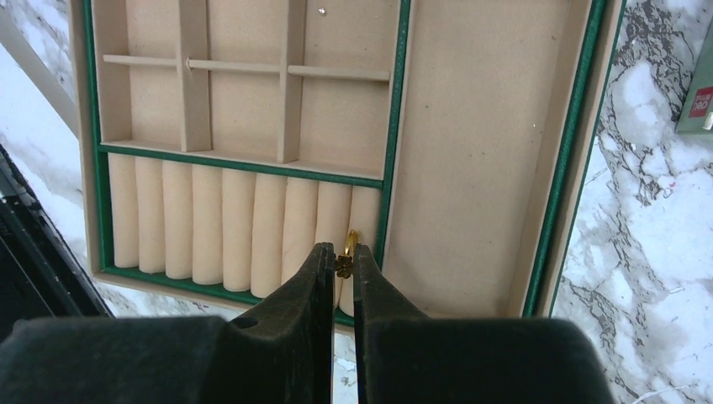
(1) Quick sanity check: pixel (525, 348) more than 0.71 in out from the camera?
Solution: yes
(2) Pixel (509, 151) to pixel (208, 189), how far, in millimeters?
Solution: 137 mm
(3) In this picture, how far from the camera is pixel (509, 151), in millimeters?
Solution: 152 mm
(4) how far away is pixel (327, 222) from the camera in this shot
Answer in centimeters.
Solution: 16.4 cm
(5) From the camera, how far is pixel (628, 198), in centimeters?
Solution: 18.5 cm
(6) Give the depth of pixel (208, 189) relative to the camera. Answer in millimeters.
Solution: 174 mm
